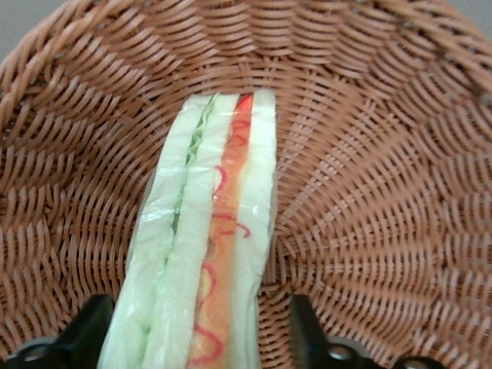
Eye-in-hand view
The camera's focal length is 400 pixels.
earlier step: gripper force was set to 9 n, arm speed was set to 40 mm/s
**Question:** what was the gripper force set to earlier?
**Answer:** 9 n

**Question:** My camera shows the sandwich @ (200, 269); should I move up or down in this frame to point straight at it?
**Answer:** Up, as the camera sees it.

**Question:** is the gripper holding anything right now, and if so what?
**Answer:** no, nothing in its grip

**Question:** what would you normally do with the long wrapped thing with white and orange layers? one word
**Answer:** eat

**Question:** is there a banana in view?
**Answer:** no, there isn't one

